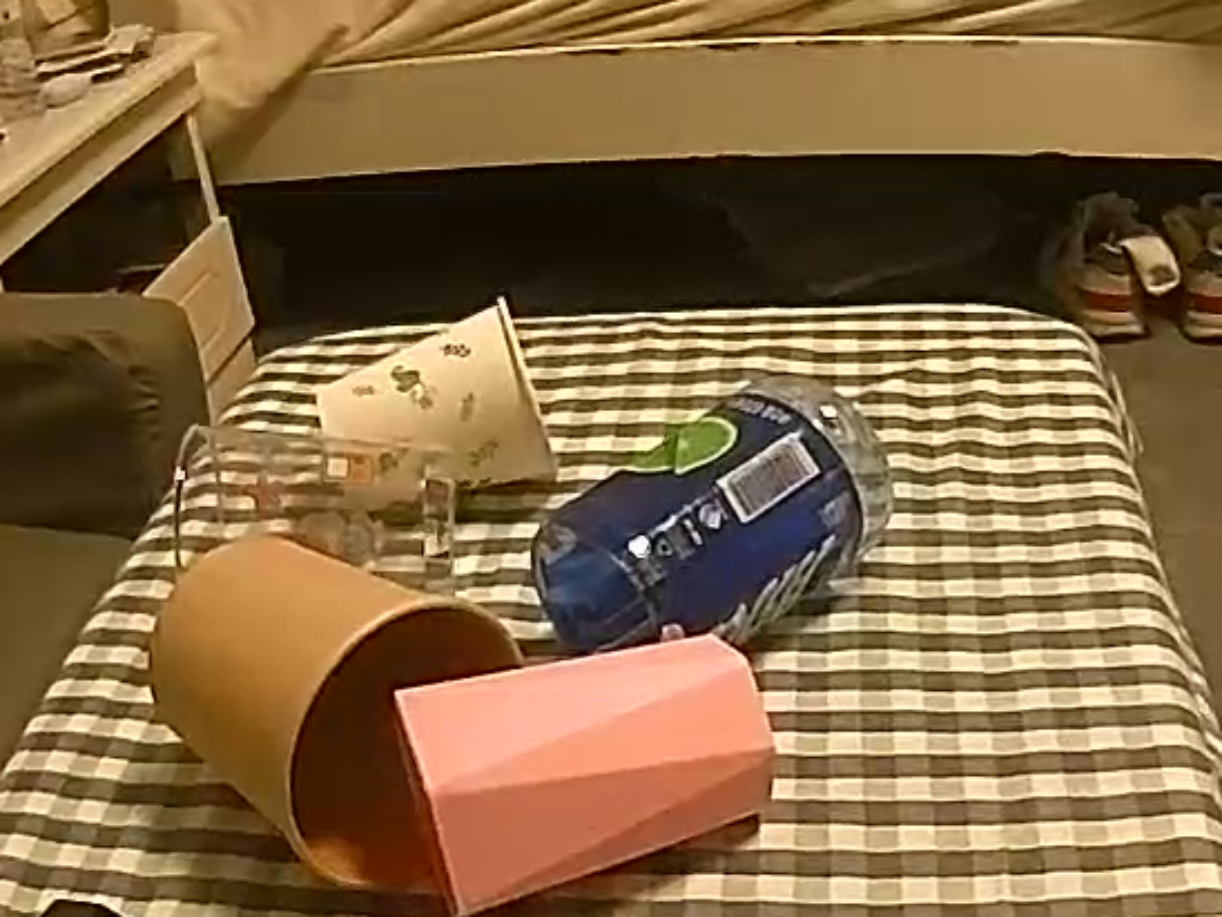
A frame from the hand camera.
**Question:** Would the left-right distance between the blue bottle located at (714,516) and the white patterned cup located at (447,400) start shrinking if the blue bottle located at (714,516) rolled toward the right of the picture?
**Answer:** no

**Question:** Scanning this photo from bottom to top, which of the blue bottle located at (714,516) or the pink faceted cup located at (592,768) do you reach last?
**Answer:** the blue bottle

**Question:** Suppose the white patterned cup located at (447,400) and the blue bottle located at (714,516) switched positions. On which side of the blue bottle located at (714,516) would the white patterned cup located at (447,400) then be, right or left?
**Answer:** right

